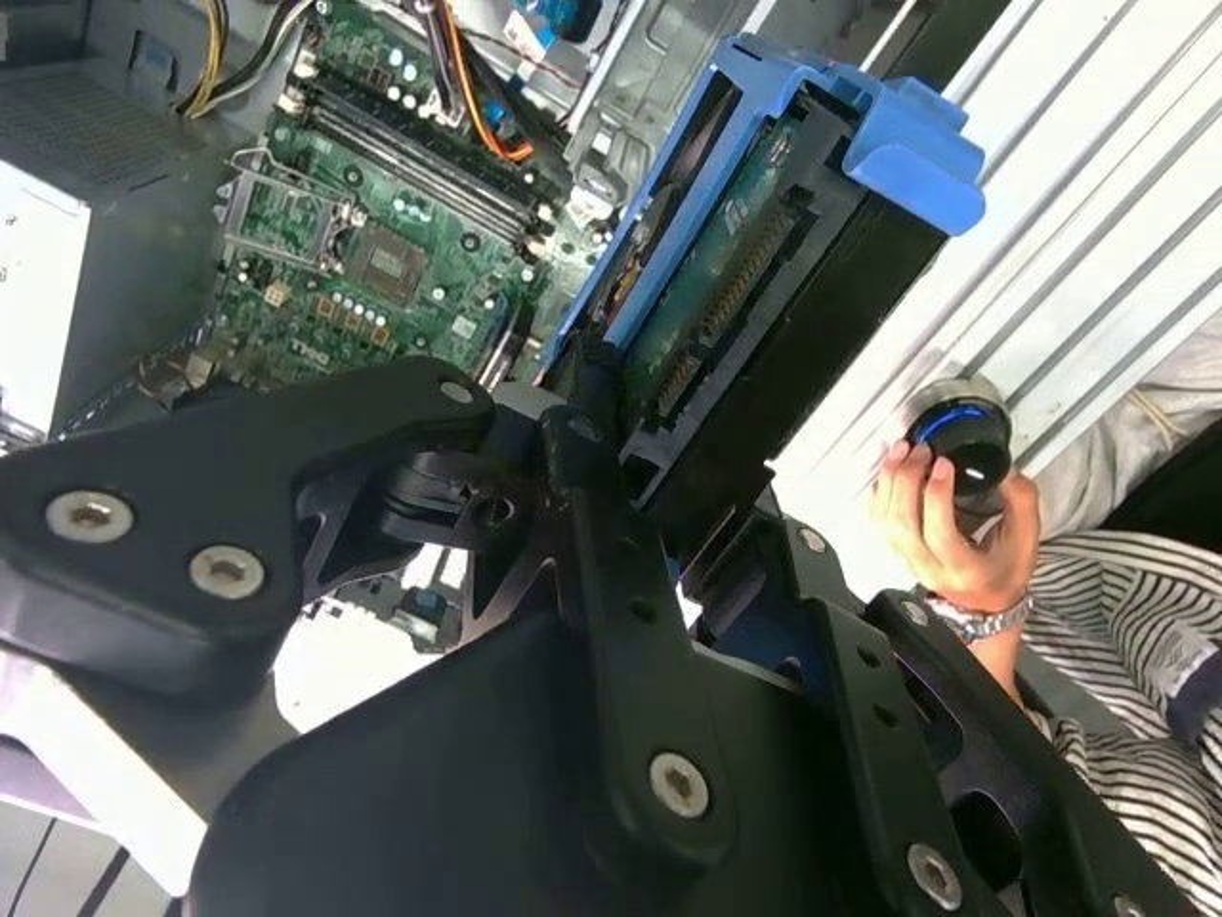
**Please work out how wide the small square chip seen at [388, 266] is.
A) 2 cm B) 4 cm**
B)

